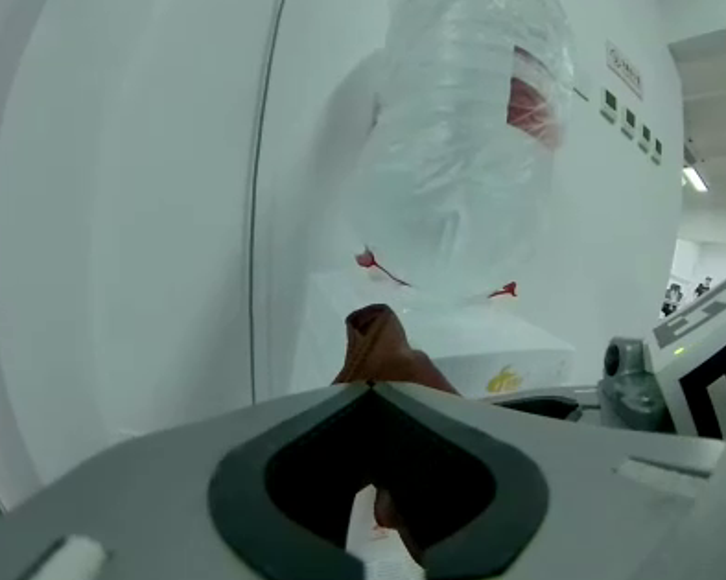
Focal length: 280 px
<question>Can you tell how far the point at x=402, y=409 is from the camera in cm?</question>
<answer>8.8</answer>
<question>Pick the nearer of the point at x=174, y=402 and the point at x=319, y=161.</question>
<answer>point at x=319, y=161</answer>
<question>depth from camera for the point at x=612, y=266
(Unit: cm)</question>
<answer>69.1</answer>
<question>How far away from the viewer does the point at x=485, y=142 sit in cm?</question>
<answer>22.6</answer>
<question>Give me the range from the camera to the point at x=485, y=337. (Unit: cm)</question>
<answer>25.1</answer>
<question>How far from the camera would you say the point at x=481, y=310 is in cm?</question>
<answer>31.2</answer>
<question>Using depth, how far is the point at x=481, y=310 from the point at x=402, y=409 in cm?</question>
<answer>25.8</answer>
